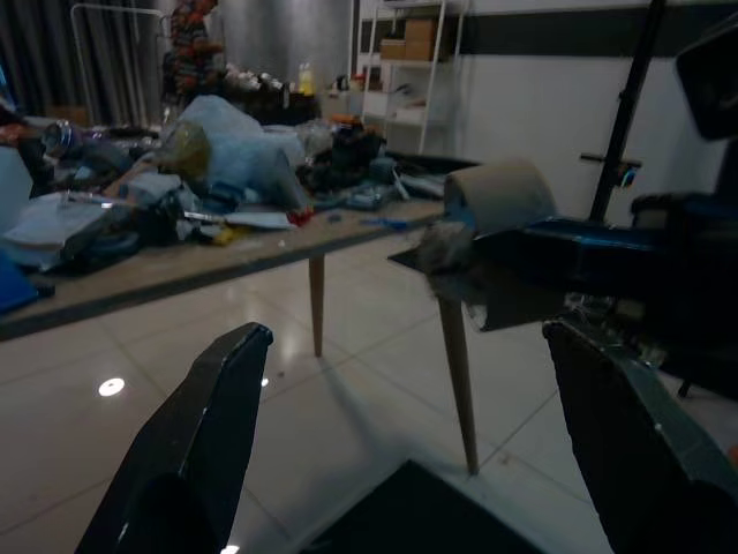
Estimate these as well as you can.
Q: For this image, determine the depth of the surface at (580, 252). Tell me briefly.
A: The camera is separated from the surface at (580, 252) by 18.5 centimeters.
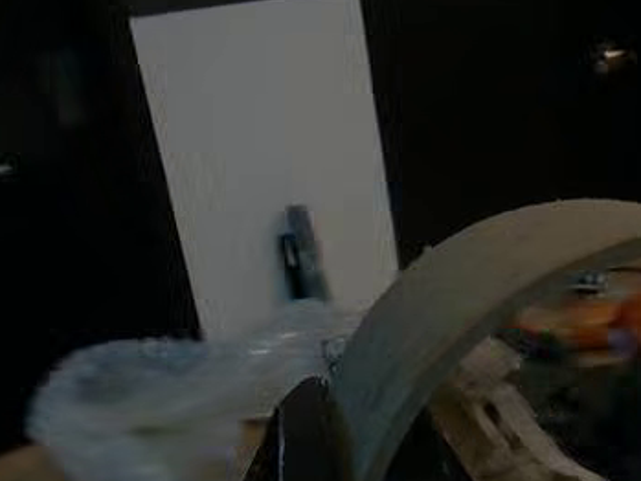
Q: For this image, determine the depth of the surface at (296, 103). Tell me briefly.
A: The camera is separated from the surface at (296, 103) by 101.8 centimeters.
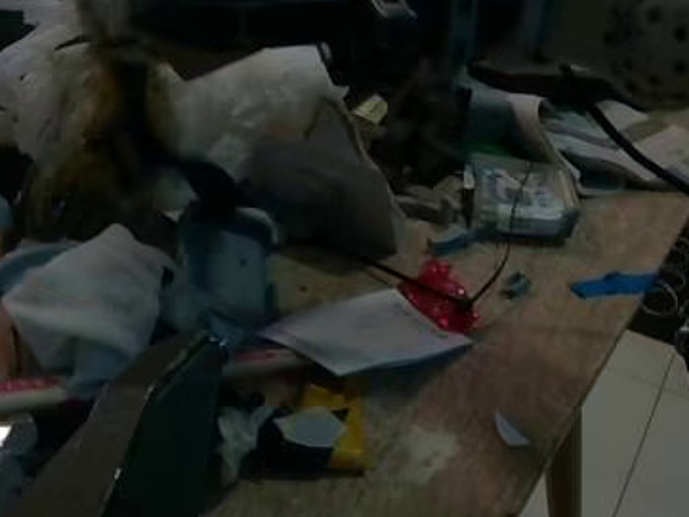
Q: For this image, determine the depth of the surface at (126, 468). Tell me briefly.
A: The camera is separated from the surface at (126, 468) by 7.7 centimeters.
